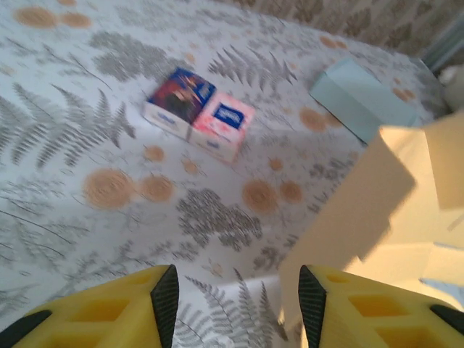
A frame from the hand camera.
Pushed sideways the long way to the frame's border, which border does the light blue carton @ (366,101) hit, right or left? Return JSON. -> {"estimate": "left"}
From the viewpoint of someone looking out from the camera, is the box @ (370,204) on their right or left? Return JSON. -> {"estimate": "right"}
